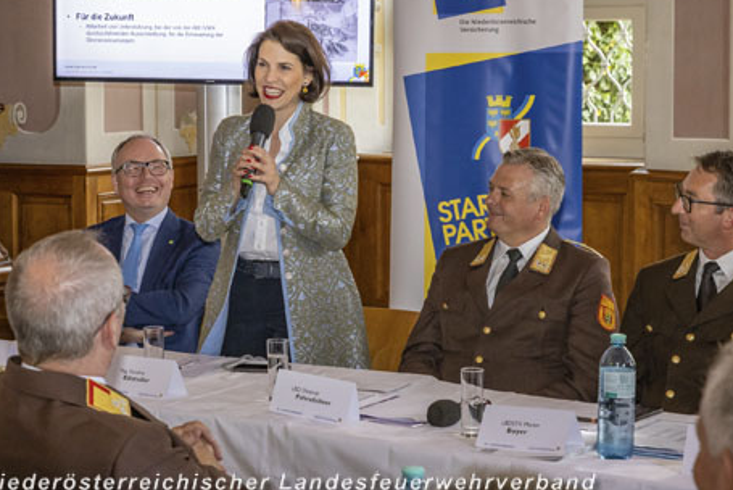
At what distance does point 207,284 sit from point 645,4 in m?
3.55

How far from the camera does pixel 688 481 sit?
7.89ft

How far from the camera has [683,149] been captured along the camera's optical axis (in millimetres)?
6113

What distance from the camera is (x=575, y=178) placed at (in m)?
4.88

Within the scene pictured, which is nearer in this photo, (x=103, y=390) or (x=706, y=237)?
(x=103, y=390)

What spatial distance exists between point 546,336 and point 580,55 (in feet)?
5.42

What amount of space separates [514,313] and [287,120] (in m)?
0.99

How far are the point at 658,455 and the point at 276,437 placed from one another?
84 centimetres

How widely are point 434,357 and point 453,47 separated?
166 centimetres

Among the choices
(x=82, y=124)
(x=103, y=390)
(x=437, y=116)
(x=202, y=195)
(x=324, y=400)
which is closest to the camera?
(x=103, y=390)

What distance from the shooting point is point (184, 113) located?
7306 mm

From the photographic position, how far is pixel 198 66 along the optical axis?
555 centimetres

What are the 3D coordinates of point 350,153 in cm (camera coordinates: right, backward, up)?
(-5, -401, 28)

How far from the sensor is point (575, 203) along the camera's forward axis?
4.83 meters

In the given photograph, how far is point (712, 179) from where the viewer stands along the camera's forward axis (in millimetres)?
3496

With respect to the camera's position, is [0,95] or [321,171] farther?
[0,95]

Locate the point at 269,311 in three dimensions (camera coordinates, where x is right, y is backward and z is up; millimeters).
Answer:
(-293, -3946, -203)

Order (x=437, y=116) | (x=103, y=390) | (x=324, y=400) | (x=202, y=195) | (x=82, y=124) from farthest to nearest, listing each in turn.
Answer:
(x=82, y=124)
(x=437, y=116)
(x=202, y=195)
(x=324, y=400)
(x=103, y=390)

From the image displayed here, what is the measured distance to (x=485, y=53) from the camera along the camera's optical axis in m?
4.96

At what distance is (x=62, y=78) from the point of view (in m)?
5.66

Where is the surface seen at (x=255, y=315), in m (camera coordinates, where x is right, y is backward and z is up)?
(-0.34, -3.95, -0.21)

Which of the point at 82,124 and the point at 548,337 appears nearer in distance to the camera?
the point at 548,337

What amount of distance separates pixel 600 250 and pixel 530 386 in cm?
316
